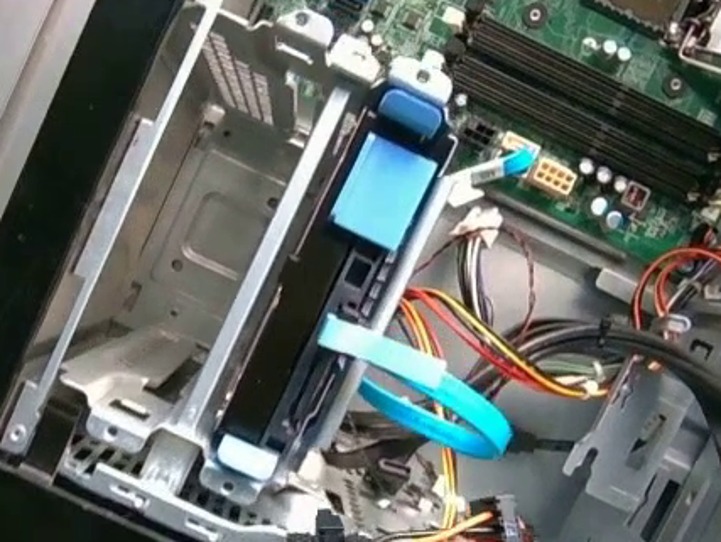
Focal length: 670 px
Along the camera's viewing axis, the disk @ <350, 291> is 189 millimeters out.
From the viewpoint of this photo, the spot at pixel <12, 68> is 328 millimeters away.
In this photo, of the spot at pixel <504, 441> and the spot at pixel <142, 338>, the more distant one is the spot at pixel <142, 338>.
In this image, the depth of the spot at pixel <2, 282> is roughly 160 millimeters.
The estimated depth of the spot at pixel <142, 227> from the camera is 298 millimeters.
The distance between the lens and the spot at pixel <5, 475> is 161 millimeters.
Along the camera's viewing axis, the spot at pixel <27, 336> is 162 millimeters out.
